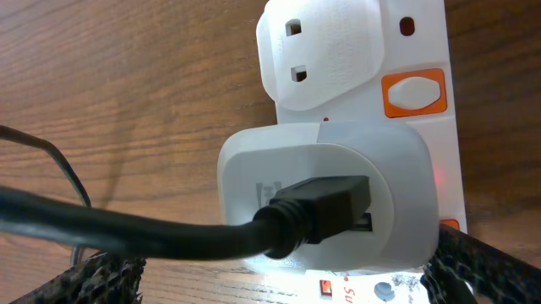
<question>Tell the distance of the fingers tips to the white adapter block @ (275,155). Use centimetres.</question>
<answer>3.6 centimetres</answer>
